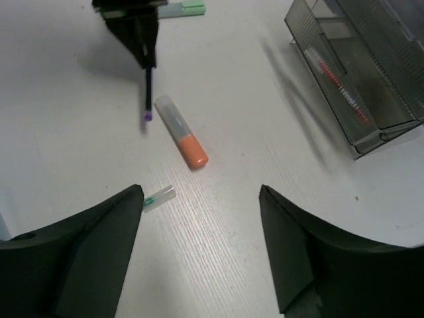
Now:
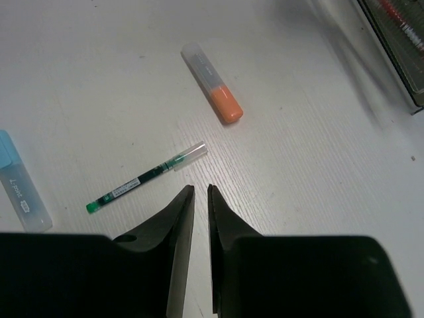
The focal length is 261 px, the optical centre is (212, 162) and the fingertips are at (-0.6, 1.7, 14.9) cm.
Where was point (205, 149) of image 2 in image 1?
[173, 192]
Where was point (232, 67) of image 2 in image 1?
[200, 117]
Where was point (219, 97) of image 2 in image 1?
[187, 144]
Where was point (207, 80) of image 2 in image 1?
[177, 129]
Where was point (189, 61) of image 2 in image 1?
[161, 111]
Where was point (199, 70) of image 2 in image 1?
[170, 120]
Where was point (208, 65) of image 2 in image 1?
[178, 116]
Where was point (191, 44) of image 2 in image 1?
[163, 97]
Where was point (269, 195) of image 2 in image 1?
[231, 233]
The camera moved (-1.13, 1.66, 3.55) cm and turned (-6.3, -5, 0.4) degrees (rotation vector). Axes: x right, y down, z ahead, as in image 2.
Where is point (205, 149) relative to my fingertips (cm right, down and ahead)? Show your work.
Match in image 1: (173, 192)
Lens distortion: small
With the camera's turn undone = (173, 192) rotated by (6.3, 5, -0.4) degrees = (196, 163)
Disparity in y = 163 − 149 = 14 px
Pixels from centre = 163 − 162 = 1 px
Depth = (focal length × move down − pixels from centre × move ahead) ÷ disparity = (261 × 1.66 − 1 × 3.55) ÷ 14 = (433.26 − 3.55) ÷ 14 = 429.71 ÷ 14 = 30.7 cm
Right of the camera = (x − centre x) × depth ÷ focal length = (205 − 212) × 30.7 ÷ 261 = -0.8 cm
Down from the camera = (y − centre y) × depth ÷ focal length = (149 − 162) × 30.7 ÷ 261 = -1.5 cm
From the fingertips = (right, down, depth) − fingertips = (-0.8, -1.5, 30.7) − (-0.6, 1.7, 14.9) = (-0.2, -3.2, 15.8) cm
Would closing now pinch that exact spot? no
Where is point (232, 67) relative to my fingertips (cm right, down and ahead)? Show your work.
Match in image 1: (200, 117)
Lens distortion: small
With the camera's turn undone = (200, 117) rotated by (6.3, 5, -0.4) degrees = (222, 87)
Disparity in y = 87 − 67 = 20 px
Pixels from centre = 87 − 162 = -75 px
Depth = (focal length × move down − pixels from centre × move ahead) ÷ disparity = (261 × 1.66 − (-75) × 3.55) ÷ 20 = (433.26 − (-266.25)) ÷ 20 = 699.51 ÷ 20 = 35.0 cm
Right of the camera ≈ 2.8 cm
Down from the camera ≈ -12.9 cm
From the fingertips = (right, down, depth) − fingertips = (2.8, -12.9, 35.0) − (-0.6, 1.7, 14.9) = (3.4, -14.6, 20.1) cm
Would closing now pinch that exact spot? no
